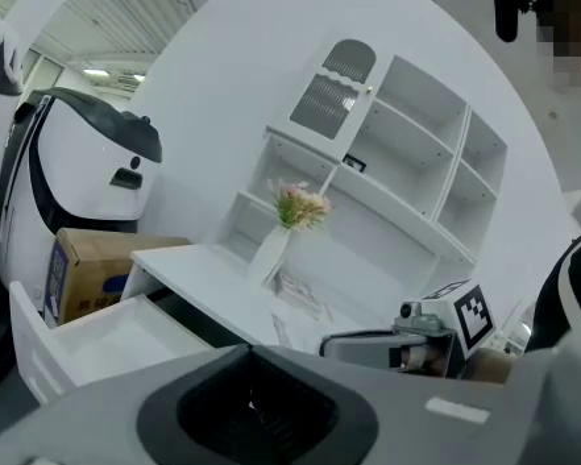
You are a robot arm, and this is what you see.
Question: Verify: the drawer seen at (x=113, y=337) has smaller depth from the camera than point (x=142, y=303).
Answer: Yes

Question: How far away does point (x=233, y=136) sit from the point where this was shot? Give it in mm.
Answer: 996mm

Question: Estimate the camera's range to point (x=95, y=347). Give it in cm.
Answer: 25.3cm

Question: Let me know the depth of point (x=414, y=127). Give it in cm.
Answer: 74.0cm

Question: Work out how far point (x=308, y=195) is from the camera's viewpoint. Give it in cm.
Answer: 59.7cm

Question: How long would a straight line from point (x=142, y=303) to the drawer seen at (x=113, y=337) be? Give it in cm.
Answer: 11.4cm

